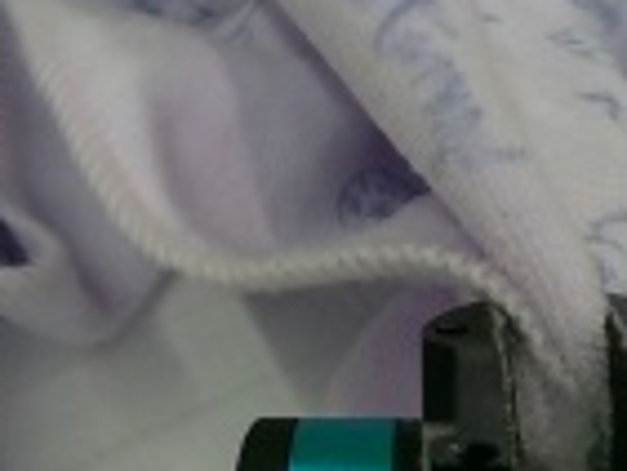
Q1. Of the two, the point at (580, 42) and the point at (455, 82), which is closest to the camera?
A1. the point at (455, 82)

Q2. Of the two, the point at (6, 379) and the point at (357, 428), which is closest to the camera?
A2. the point at (357, 428)

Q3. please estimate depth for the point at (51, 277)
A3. 16.6 cm

